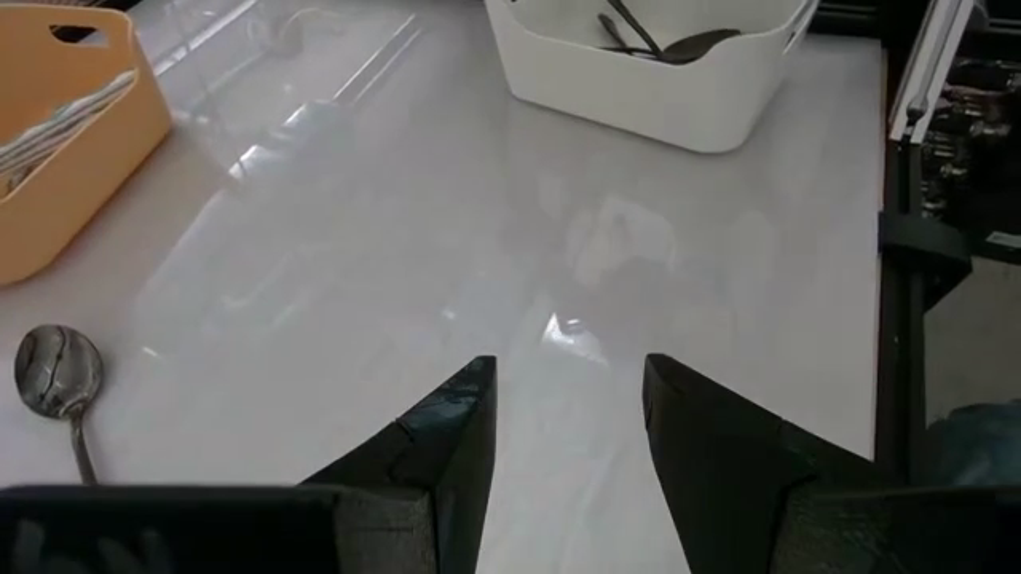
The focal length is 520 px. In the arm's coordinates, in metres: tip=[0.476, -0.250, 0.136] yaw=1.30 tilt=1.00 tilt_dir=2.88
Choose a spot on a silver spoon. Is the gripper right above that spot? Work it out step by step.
Silver spoon: at (58, 364)
Where the gripper would land: (549, 531)
Error right in the picture ≈ -0.253 m
Error up in the picture ≈ 0.082 m
Picture right, in the arm's axes = (cos(yaw), sin(yaw)) = (cos(1.30), sin(1.30)) = (0.267, 0.964)
Picture up, in the arm's axes = (-sin(yaw), cos(yaw)) = (-0.964, 0.267)
Move = error right · picture right + error up · picture up = -0.253 · (0.267, 0.964) + 0.082 · (-0.964, 0.267) = (-0.147, -0.222) m
New position = tip + move = (0.476, -0.250) + (-0.147, -0.222) = (0.329, -0.472) m
Length of the move = √((-0.147)² + (-0.222)²) = 0.266 m
Lined up (within 0.02 m)? 0.266 ≥ 0.02, so no
